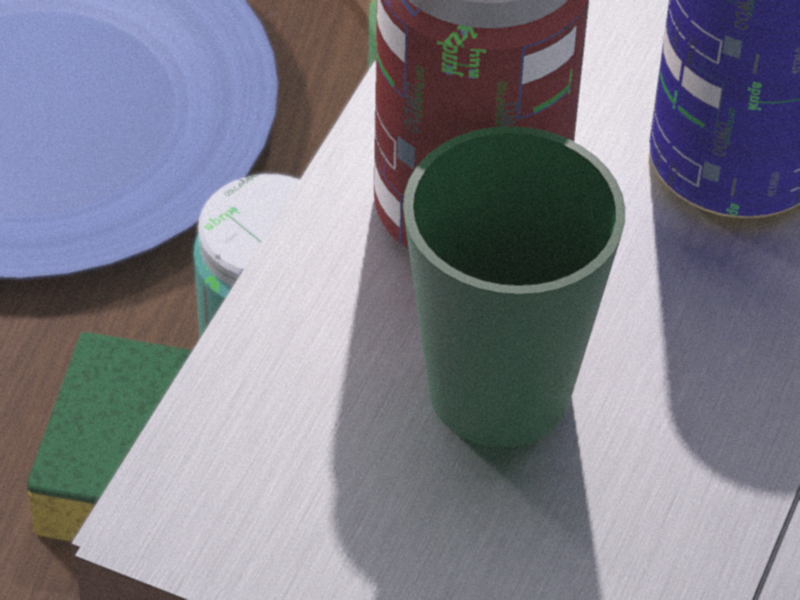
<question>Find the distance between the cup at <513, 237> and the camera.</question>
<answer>About 85.4 cm.</answer>
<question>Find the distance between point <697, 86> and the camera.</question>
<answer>Estimated at 88.3 cm.</answer>
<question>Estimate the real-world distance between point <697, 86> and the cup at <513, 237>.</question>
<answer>roughly 8.9 cm</answer>
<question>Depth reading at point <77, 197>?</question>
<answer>Approximately 131.9 cm.</answer>
